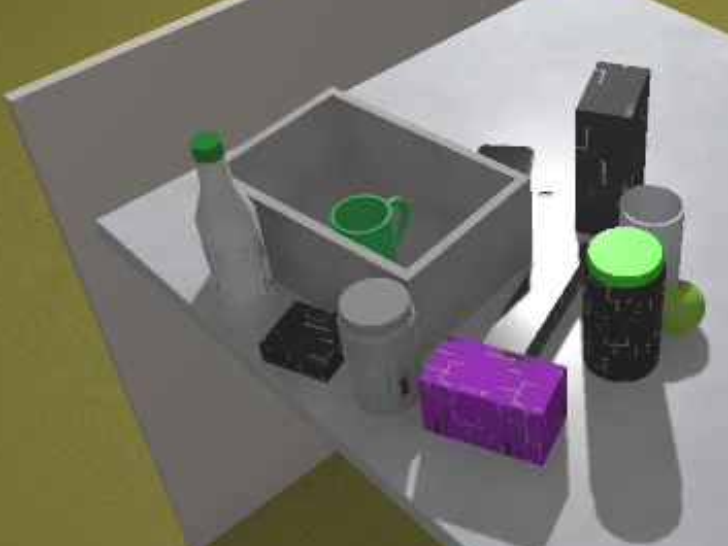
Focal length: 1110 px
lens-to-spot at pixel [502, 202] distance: 1.162 m
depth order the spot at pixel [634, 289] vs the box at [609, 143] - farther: The box at [609, 143]
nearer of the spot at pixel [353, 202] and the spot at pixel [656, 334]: The spot at pixel [656, 334]
